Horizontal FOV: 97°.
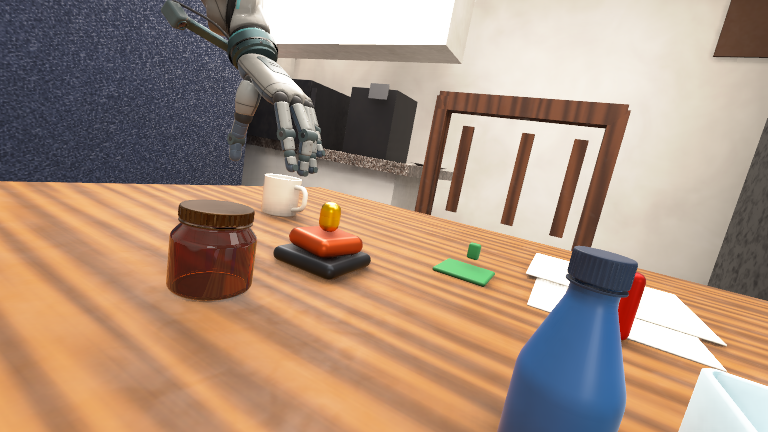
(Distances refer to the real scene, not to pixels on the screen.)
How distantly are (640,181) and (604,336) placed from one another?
251.9 centimetres

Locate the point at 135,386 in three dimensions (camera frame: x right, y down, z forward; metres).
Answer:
(-0.160, 0.110, 0.218)

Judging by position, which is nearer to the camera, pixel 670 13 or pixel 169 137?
pixel 169 137

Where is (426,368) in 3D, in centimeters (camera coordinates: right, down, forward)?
(3.7, 13.2, 29.4)

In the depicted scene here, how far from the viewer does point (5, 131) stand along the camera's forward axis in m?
1.184

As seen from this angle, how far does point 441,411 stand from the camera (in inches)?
9.66

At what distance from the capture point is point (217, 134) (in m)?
1.871

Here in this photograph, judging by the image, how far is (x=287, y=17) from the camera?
8.361 feet

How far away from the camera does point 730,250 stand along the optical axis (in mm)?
1608

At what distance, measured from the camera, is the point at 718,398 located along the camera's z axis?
0.184m

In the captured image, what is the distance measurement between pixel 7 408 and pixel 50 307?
0.124m

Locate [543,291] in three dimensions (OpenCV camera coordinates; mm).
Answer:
(265, 125, 562)

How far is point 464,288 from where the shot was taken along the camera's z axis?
0.515 metres

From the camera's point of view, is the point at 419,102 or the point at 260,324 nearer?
the point at 260,324

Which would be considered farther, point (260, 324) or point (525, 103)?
point (525, 103)

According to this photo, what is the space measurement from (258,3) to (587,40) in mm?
2520

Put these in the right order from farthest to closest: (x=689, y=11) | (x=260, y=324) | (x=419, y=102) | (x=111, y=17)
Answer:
(x=419, y=102) > (x=689, y=11) > (x=111, y=17) > (x=260, y=324)

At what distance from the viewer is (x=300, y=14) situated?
97.95 inches

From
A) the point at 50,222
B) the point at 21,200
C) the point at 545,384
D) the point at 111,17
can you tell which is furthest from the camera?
the point at 111,17

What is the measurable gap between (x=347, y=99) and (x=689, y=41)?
2.082 m

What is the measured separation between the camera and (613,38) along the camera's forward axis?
7.183 ft

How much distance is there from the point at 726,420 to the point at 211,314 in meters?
0.366

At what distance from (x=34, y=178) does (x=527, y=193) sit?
266.7 centimetres
